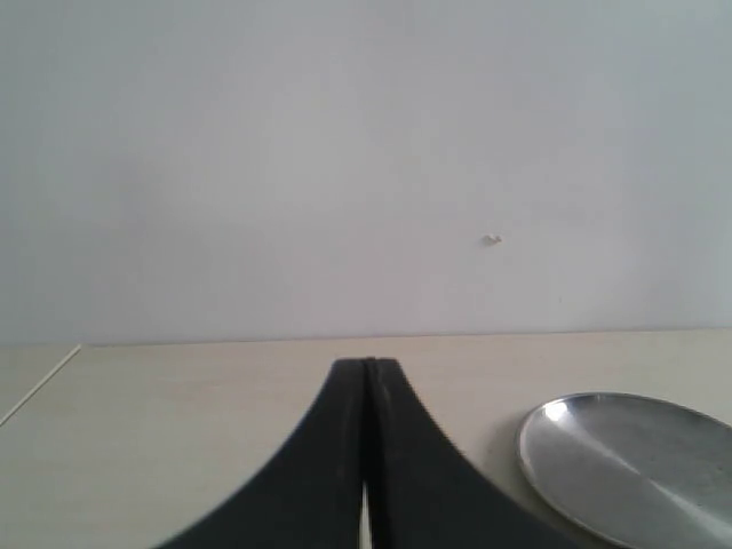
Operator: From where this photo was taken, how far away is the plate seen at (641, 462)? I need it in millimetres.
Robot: 457 millimeters
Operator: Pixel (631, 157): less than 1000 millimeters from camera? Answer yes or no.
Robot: Yes
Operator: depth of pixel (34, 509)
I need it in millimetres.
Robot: 444 millimeters
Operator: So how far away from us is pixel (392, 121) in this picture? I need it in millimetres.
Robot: 620 millimeters
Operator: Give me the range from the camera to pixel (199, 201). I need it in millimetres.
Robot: 657 millimeters
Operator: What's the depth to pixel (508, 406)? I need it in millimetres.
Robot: 557 millimeters
